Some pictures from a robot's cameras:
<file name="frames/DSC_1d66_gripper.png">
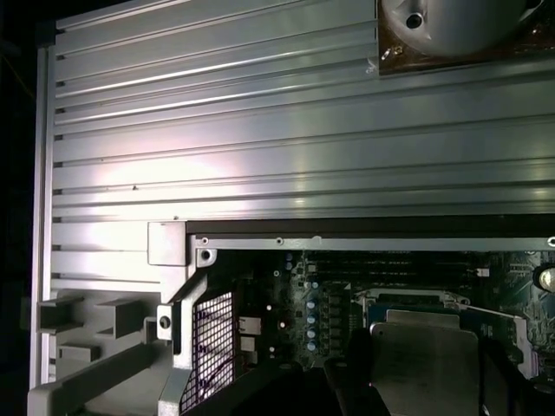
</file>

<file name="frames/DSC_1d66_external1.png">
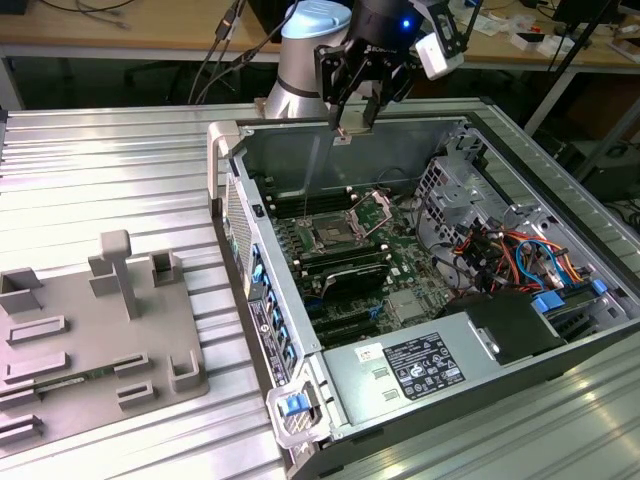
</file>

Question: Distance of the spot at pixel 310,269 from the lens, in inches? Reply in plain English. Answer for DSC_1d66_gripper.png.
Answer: 12.1 in, roughly.

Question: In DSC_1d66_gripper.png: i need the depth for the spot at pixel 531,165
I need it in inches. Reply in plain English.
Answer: Maybe 11.1 in.

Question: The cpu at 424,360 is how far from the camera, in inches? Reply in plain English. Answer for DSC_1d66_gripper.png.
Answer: 4.4 in, roughly.

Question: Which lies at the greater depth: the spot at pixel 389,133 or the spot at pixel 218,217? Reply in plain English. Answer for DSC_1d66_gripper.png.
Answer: The spot at pixel 218,217.

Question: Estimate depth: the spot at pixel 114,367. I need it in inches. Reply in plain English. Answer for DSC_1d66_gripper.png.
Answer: Around 13.0 in.

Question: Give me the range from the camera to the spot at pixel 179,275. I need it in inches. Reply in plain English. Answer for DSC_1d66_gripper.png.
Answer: I'd say 8.2 in.

